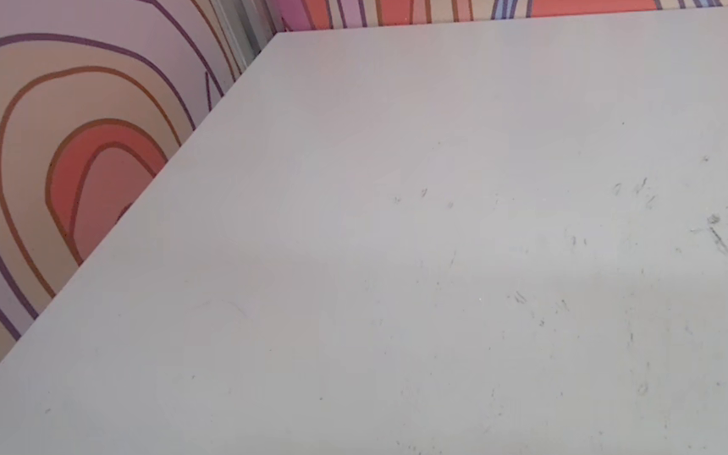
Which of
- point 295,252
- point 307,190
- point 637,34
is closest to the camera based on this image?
point 295,252

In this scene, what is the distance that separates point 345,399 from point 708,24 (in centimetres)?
31.2

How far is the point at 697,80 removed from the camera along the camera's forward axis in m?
0.298

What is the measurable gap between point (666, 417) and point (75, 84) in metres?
0.368

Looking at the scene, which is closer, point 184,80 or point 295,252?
point 295,252

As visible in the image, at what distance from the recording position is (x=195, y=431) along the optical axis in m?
0.223

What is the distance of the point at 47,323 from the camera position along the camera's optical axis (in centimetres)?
29.4

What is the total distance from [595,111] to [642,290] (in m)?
0.126

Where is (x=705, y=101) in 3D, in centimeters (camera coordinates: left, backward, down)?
(-18.3, -28.3, -6.4)

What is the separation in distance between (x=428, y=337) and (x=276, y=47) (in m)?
0.308

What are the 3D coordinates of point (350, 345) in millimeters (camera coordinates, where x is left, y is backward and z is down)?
(4, -232, 45)

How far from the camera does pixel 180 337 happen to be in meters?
0.263

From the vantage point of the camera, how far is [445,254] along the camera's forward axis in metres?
0.255

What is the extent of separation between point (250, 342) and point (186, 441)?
44 millimetres

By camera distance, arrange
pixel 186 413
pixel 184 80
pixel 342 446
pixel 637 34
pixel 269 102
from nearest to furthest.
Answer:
pixel 342 446 → pixel 186 413 → pixel 637 34 → pixel 269 102 → pixel 184 80

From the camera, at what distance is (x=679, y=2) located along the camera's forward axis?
39.1 centimetres

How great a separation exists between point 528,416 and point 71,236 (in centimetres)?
30.2

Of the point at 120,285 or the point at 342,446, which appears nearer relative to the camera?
the point at 342,446

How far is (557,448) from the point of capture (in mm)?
175

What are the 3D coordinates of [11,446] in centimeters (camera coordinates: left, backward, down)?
(13.5, -24.4, 8.2)

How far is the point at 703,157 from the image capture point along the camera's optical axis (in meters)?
0.253

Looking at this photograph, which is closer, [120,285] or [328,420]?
[328,420]

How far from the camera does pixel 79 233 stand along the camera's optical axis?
382 millimetres
